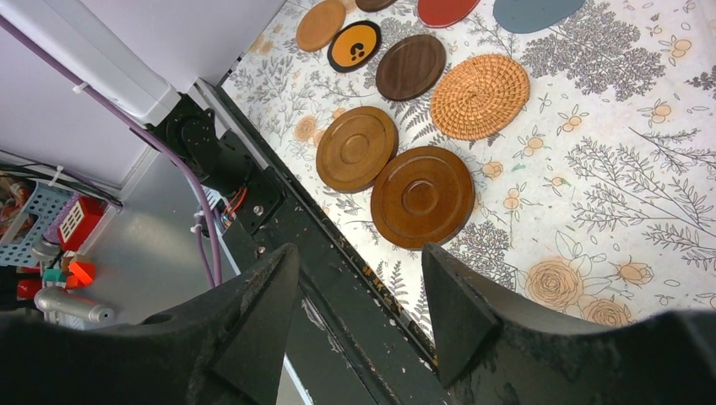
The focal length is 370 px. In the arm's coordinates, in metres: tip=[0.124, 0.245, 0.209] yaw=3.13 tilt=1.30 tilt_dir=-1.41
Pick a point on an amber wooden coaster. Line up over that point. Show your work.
Amber wooden coaster: pixel (424, 190)
Spot straight below the gripper: (488, 302)
Gap right in the picture ≈ -0.048 m
Gap up in the picture ≈ 0.113 m
Picture right, in the arm's axes = (cos(yaw), sin(yaw)) = (cos(3.13), sin(3.13)) = (-1.000, 0.012)
Picture up, in the arm's axes = (-sin(yaw), cos(yaw)) = (-0.012, -1.000)
Move = gap right × picture right + gap up × picture up = -0.048 × (-1.000, 0.012) + 0.113 × (-0.012, -1.000) = (0.047, -0.114) m
New position = tip + move = (0.124, 0.245) + (0.047, -0.114) = (0.171, 0.131) m
Distance to move = √(0.047² + (-0.114)²) = 0.123 m
Lined up before the move (within 0.02 m)? 0.123 ≥ 0.02, so no
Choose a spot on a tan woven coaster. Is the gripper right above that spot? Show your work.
Tan woven coaster: pixel (480, 94)
Spot straight below the gripper: (488, 302)
Gap right in the picture ≈ 0.020 m, ignoring height (the point only appears left of the landing spot because of the viewpoint)
Gap up in the picture ≈ 0.204 m
Picture right, in the arm's axes = (cos(yaw), sin(yaw)) = (cos(3.13), sin(3.13)) = (-1.000, 0.012)
Picture up, in the arm's axes = (-sin(yaw), cos(yaw)) = (-0.012, -1.000)
Move = gap right × picture right + gap up × picture up = 0.020 × (-1.000, 0.012) + 0.204 × (-0.012, -1.000) = (-0.022, -0.204) m
New position = tip + move = (0.124, 0.245) + (-0.022, -0.204) = (0.102, 0.041) m
Distance to move = √((-0.022)² + (-0.204)²) = 0.205 m
Lined up (within 0.02 m)? 0.205 ≥ 0.02, so no
